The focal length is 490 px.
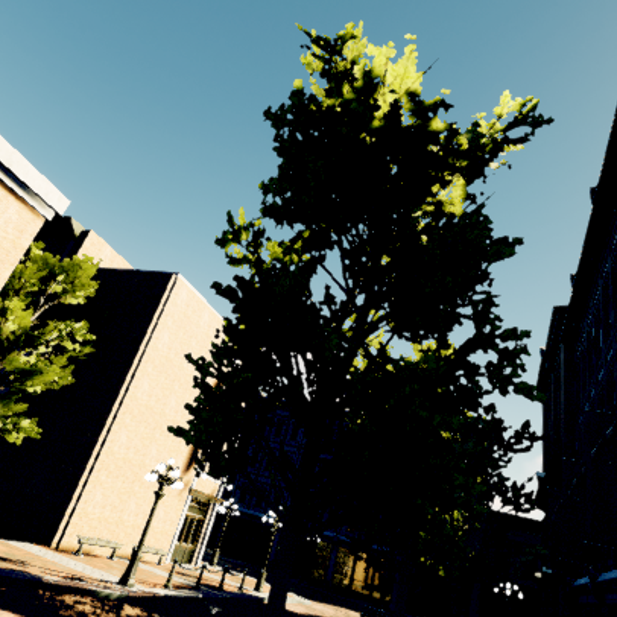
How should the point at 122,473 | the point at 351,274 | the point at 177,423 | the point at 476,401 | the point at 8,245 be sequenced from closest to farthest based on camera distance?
the point at 476,401 < the point at 351,274 < the point at 8,245 < the point at 122,473 < the point at 177,423

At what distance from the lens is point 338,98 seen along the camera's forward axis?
8749 mm

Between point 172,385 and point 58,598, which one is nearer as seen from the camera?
point 58,598

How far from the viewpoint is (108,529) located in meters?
20.8

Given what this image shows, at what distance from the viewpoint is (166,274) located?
23.2 meters

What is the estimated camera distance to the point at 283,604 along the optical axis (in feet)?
21.5

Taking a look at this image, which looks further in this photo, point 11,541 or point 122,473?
point 122,473

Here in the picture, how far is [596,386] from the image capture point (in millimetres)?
16530

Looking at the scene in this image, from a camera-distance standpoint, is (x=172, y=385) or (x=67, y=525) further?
(x=172, y=385)

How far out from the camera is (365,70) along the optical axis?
7.91 meters

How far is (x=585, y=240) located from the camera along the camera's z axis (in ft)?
53.0

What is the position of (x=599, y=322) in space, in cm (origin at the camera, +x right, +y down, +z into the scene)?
(1043, 43, 1751)

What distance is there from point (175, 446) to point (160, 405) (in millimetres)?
2645

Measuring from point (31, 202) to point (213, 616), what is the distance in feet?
46.3

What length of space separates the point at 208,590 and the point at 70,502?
20.4 feet

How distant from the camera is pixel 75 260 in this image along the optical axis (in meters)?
19.3

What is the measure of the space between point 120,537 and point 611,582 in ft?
59.1

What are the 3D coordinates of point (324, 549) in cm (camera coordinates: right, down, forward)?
(131, 1879, 4024)

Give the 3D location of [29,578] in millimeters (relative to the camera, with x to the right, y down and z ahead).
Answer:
(-6732, 6444, 12353)

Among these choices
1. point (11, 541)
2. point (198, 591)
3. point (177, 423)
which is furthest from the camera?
point (177, 423)

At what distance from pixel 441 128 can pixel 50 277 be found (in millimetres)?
16793

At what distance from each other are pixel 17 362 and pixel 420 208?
14.5 meters

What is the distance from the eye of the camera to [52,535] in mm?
18553
